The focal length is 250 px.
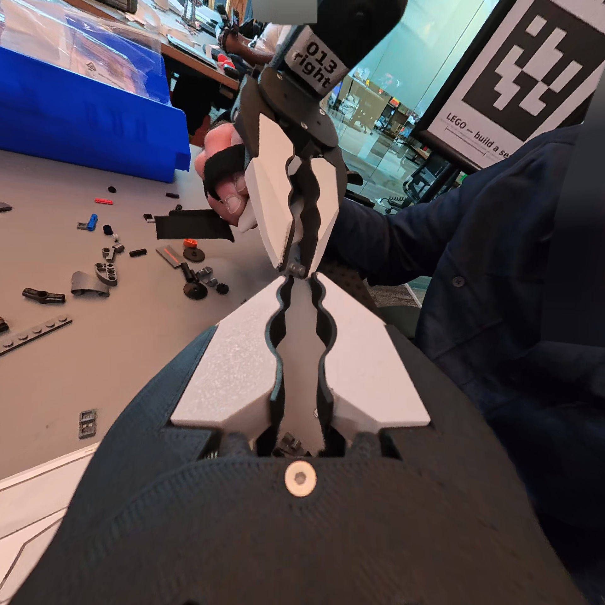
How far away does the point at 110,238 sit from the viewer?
0.269 m

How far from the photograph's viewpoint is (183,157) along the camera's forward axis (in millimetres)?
349

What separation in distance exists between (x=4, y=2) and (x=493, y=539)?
47.4cm

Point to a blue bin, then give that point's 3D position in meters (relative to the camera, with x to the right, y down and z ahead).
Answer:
[82, 108], at (-0.236, -0.208, 0.272)

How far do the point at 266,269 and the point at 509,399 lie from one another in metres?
0.332

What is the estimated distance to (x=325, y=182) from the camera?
179 mm

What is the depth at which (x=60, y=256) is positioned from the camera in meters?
0.233

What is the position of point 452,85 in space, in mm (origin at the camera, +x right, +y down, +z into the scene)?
(298, -430, 504)

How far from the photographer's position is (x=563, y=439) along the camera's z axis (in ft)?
0.781

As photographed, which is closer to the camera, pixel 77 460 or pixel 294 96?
pixel 77 460

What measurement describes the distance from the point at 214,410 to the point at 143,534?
26mm

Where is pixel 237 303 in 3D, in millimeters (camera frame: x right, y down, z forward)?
(-74, 1, 288)

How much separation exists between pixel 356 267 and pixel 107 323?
33.1 cm

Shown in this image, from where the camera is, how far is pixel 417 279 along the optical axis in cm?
229.7

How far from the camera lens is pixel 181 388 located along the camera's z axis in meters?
0.071

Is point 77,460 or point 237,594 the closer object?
point 237,594

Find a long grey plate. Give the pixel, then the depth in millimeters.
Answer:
(32, 332), 184 millimeters

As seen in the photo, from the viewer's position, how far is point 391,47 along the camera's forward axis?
3423mm

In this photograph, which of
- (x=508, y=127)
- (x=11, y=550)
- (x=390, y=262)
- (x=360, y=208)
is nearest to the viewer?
(x=11, y=550)
